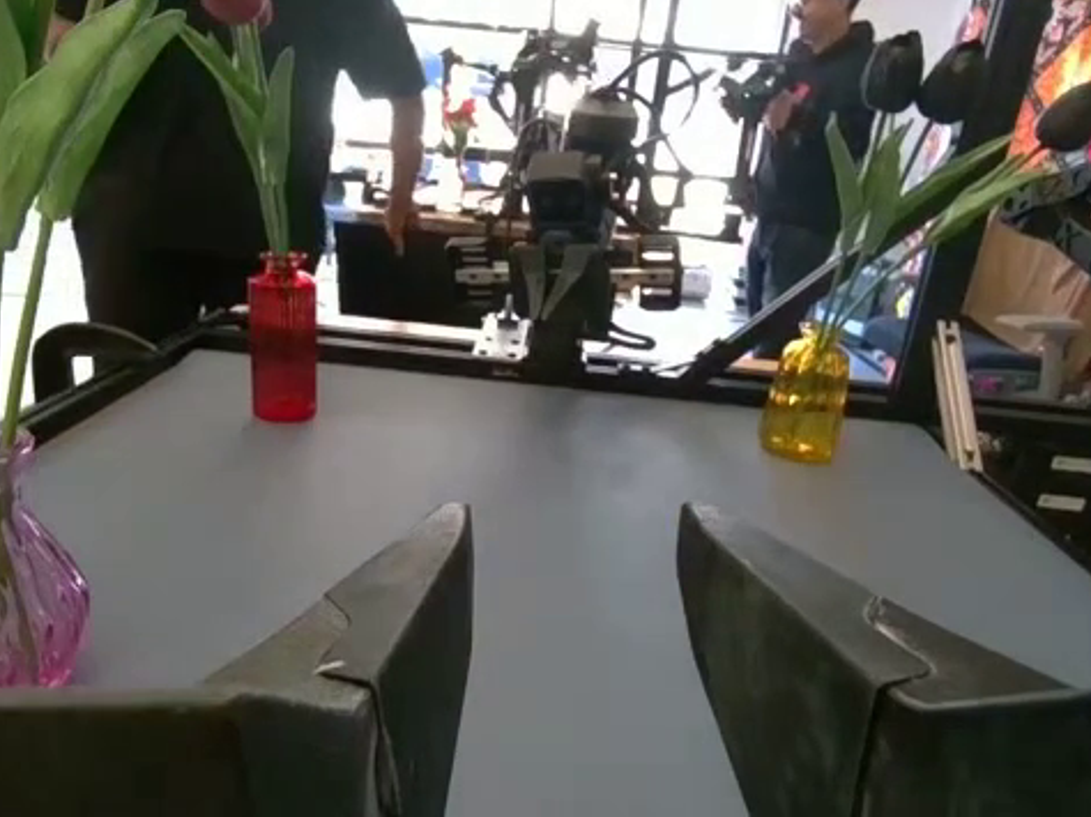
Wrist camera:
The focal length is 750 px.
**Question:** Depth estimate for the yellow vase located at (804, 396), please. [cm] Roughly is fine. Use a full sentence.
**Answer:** The yellow vase located at (804, 396) sits 62 centimetres from the camera.

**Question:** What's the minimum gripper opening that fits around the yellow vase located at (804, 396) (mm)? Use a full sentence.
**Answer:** In reality, the yellow vase located at (804, 396) is 60 millimetres wide.

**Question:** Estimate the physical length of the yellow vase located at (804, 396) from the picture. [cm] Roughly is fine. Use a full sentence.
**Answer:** Lengthwise, the yellow vase located at (804, 396) comes in at around 12 centimetres.

